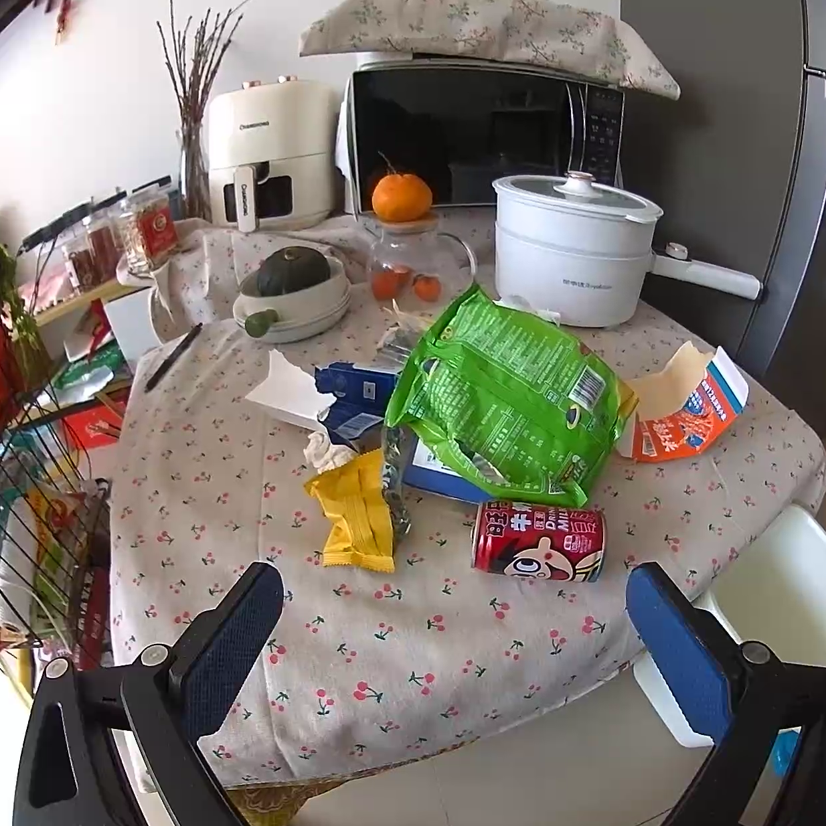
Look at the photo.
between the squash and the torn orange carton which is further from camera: squash
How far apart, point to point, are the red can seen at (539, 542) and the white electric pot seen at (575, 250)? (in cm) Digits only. 36.3
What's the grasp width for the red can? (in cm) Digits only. 4.9
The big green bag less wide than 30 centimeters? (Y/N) Y
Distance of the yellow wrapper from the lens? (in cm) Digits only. 26.8
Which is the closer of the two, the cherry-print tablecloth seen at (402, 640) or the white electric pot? cherry-print tablecloth
